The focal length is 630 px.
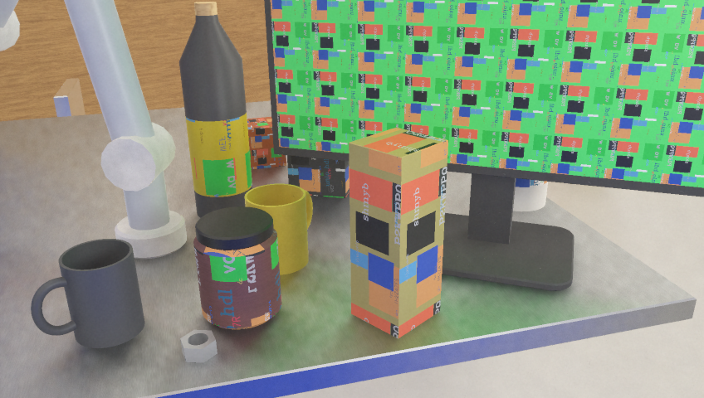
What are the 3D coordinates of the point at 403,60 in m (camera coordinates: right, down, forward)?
(0.065, -0.172, 0.783)

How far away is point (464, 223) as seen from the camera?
90.3cm

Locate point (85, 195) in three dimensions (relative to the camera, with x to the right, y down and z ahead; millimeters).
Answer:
(-444, -6, 1047)

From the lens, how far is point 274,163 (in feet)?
3.80

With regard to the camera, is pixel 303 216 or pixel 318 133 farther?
pixel 318 133

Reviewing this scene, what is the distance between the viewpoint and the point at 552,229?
881 millimetres

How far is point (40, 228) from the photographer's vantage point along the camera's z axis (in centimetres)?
92.9

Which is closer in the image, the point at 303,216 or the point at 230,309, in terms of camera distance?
the point at 230,309

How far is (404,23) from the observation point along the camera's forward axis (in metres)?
0.77

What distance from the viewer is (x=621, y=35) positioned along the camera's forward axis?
0.69 metres

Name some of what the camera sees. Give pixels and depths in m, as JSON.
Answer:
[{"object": "nut", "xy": [198, 346], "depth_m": 0.628}, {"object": "jar", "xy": [237, 267], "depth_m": 0.647}, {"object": "mug", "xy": [286, 220], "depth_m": 0.767}]

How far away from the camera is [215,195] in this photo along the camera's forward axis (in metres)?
0.93

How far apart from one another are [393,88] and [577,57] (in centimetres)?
22.2

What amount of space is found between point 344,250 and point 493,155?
0.767 feet

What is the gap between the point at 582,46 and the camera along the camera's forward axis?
71.1 cm

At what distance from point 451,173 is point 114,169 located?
0.58 meters

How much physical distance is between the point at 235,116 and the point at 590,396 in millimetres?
1567

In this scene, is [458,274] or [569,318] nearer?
[569,318]
